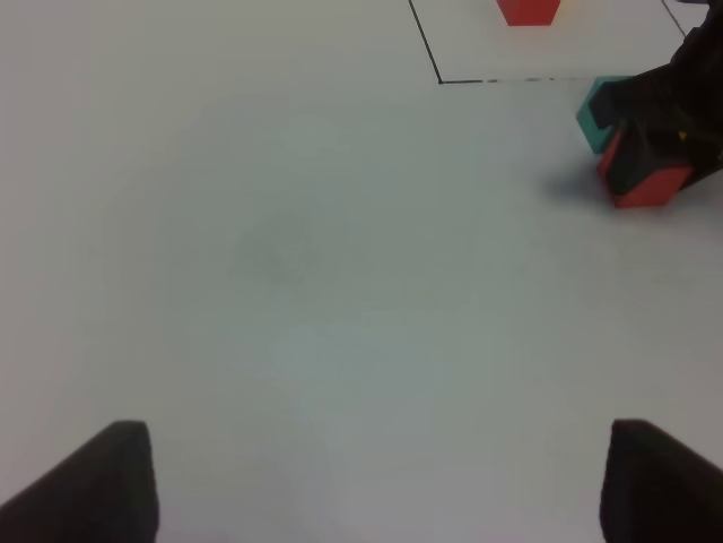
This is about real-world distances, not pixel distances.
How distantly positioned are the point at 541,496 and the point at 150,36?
1.259ft

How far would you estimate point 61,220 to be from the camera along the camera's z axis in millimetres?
382

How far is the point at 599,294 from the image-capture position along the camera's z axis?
0.403 meters

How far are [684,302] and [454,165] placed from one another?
0.161m

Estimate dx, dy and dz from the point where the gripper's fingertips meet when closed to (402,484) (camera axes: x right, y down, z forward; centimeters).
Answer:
(1.3, 6.7, 19.8)

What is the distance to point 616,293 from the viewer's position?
0.405 metres

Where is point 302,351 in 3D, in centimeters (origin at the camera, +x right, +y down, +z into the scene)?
(-3.4, 3.9, 35.5)

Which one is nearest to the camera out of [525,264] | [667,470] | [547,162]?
[667,470]

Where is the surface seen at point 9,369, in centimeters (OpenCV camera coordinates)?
(-17.0, 4.4, 32.9)

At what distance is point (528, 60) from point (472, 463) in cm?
31.7

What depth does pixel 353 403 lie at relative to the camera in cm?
34.2

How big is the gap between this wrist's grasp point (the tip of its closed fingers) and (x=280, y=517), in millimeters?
202

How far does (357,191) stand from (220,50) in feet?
0.496

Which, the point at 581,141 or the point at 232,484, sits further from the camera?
the point at 581,141

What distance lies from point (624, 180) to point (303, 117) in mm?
207

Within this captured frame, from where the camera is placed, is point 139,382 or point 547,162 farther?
point 547,162

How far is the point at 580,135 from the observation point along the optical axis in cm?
47.6

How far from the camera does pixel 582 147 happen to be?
47.0 cm

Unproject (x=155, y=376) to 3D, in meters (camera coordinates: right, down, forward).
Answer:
(-0.104, 0.049, 0.337)

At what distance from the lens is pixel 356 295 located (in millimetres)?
379

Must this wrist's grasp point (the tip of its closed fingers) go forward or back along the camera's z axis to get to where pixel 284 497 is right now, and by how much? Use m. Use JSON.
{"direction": "forward", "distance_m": 0.187}

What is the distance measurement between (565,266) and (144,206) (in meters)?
0.249

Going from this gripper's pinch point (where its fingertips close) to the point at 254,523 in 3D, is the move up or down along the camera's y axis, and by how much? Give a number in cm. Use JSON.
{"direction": "down", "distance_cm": 7.8}

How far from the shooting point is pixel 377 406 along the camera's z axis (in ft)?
1.125

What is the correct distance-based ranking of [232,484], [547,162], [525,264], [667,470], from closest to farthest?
[667,470], [232,484], [525,264], [547,162]

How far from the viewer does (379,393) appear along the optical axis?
0.347m

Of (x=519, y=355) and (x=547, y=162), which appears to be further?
(x=547, y=162)
